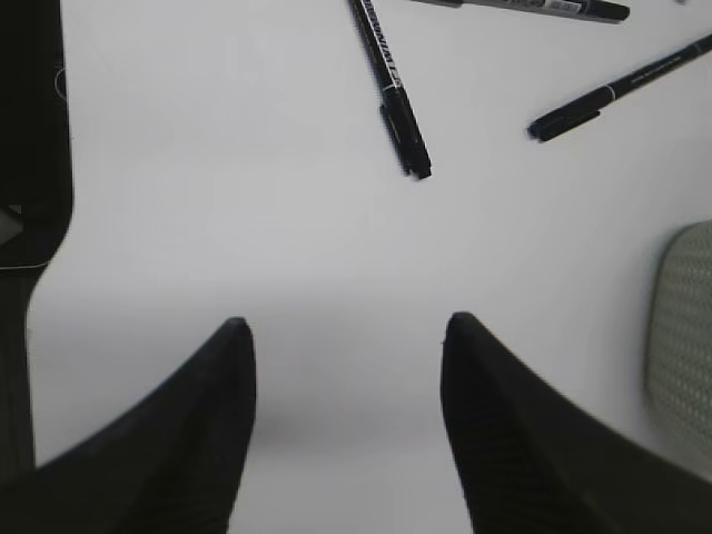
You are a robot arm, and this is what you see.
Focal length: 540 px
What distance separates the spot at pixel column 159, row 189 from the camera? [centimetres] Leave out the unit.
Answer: 26.1
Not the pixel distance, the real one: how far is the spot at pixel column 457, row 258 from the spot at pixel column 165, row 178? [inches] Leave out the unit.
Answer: 6.1
